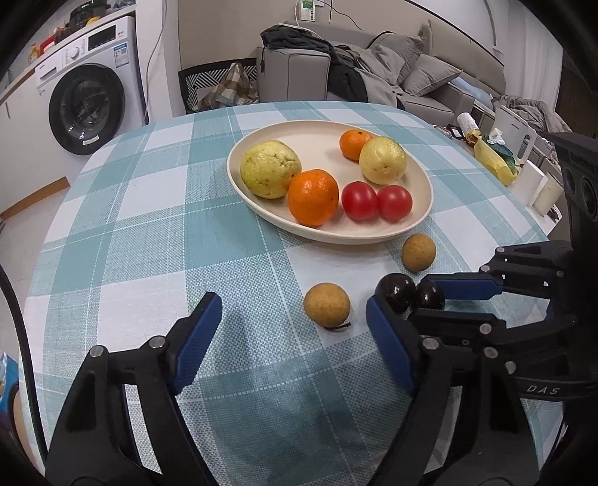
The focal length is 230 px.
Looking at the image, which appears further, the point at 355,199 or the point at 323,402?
the point at 355,199

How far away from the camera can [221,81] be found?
1.200 m

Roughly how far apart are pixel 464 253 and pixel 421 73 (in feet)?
4.835

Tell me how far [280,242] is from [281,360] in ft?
0.277

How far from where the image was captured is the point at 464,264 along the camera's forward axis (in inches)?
6.39

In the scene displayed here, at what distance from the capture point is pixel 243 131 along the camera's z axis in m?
0.299

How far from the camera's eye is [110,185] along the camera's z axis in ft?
0.693

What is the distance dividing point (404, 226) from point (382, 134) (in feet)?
0.741

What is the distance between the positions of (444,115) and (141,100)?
170.2 cm

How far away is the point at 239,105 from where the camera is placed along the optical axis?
1216 mm

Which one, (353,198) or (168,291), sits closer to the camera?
(168,291)

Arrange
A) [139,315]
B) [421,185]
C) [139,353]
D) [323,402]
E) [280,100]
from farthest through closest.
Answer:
1. [280,100]
2. [421,185]
3. [139,315]
4. [323,402]
5. [139,353]

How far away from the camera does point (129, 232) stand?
166mm

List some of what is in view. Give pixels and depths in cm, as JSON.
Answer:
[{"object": "tablecloth", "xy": [150, 232], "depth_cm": 16.8}]

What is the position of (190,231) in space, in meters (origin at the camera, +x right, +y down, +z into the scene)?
(-0.081, -0.002, 0.172)

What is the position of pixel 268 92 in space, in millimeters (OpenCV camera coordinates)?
(-125, -752, 1057)

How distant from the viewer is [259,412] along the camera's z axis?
0.303 feet

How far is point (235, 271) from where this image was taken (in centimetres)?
15.1
